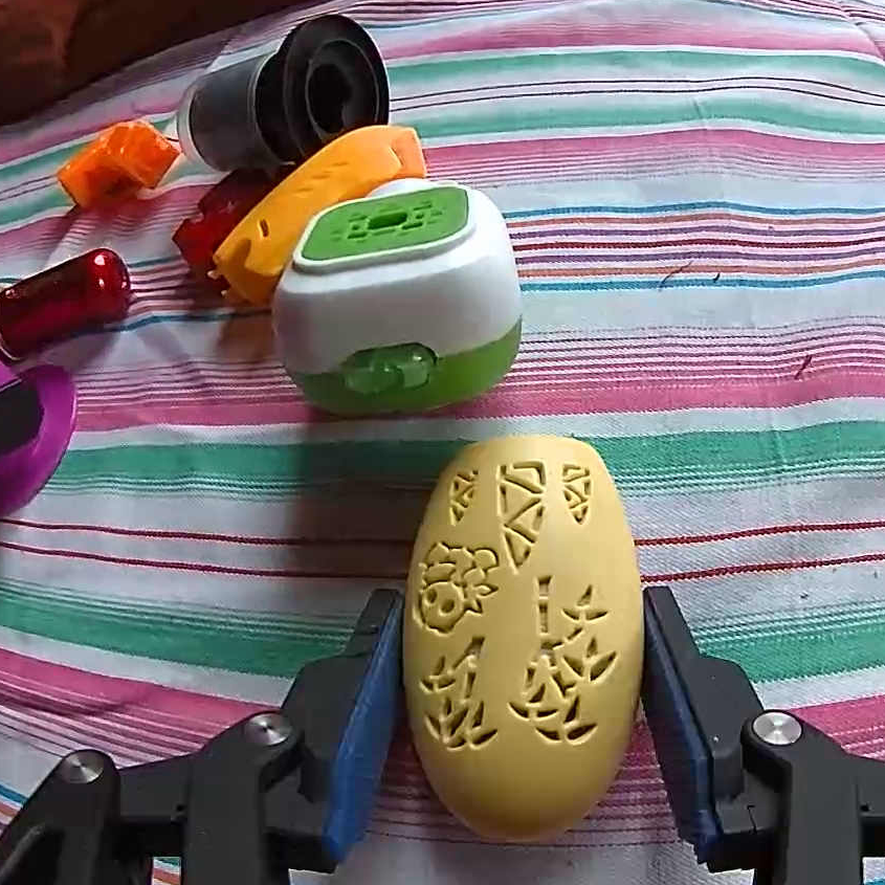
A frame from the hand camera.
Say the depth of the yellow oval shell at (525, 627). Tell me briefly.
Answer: 9.8 cm.
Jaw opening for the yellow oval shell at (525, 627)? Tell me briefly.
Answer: Roughly 4.0 cm.
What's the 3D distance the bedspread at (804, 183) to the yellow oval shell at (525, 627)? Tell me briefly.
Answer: 16.5 cm or so.
